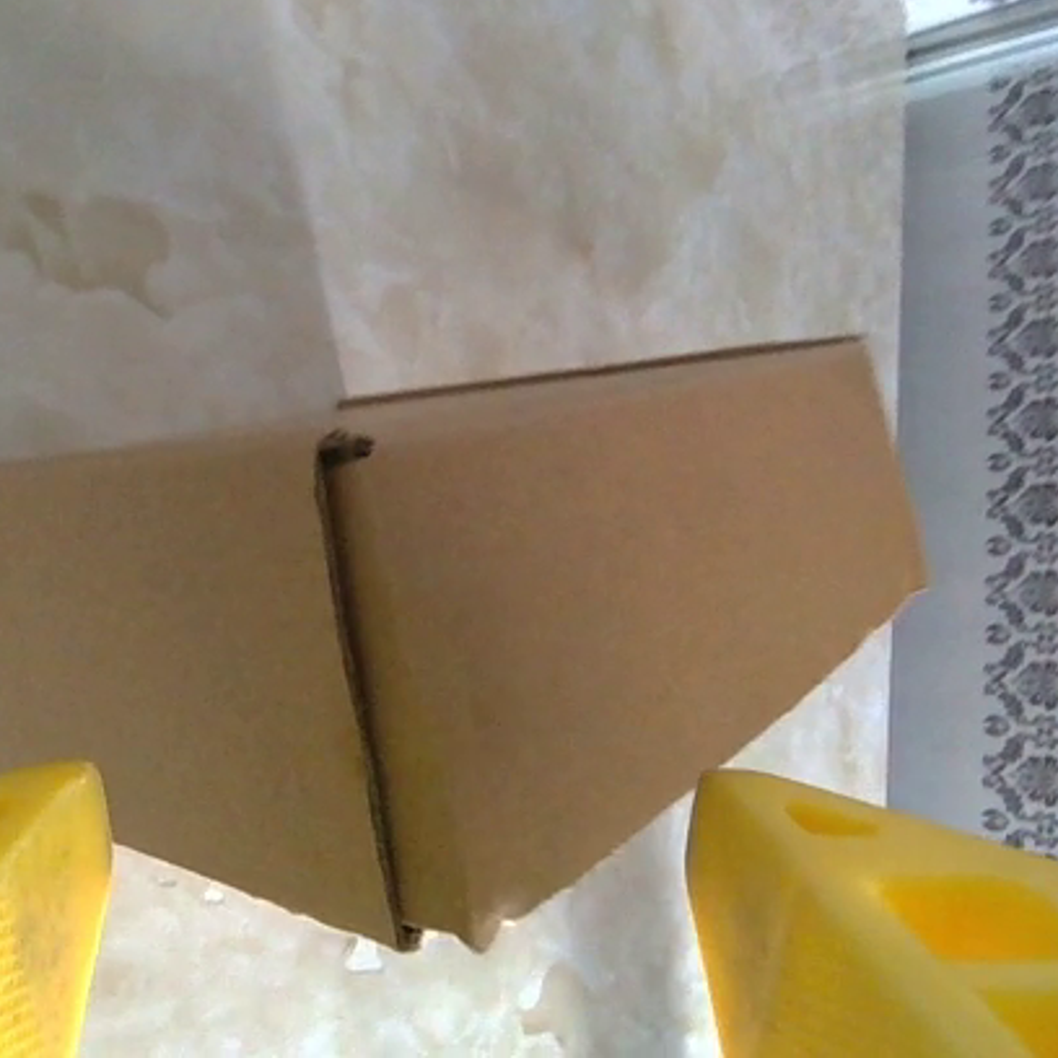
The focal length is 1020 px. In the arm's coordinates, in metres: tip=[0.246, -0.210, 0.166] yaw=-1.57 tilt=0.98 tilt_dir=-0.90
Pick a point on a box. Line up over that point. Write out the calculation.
Box: at (359, 644)
Spot straight below the gripper: (302, 793)
Gap right in the image ≈ 0.001 m
Gap up in the image ≈ 0.015 m
Image right, in the arm's axes = (cos(yaw), sin(yaw)) = (cos(-1.57), sin(-1.57)) = (0.001, -1.000)
Image up, in the arm's axes = (-sin(yaw), cos(yaw)) = (1.000, 0.001)
Move = gap right × image right + gap up × image up = 0.001 × (0.001, -1.000) + 0.015 × (1.000, 0.001) = (0.015, -0.001) m
New position = tip + move = (0.246, -0.210) + (0.015, -0.001) = (0.261, -0.211) m
Length of the move = √(0.015² + (-0.001)²) = 0.015 m
Lined up before moving (within 0.02 m)? 0.015 < 0.02, so yes
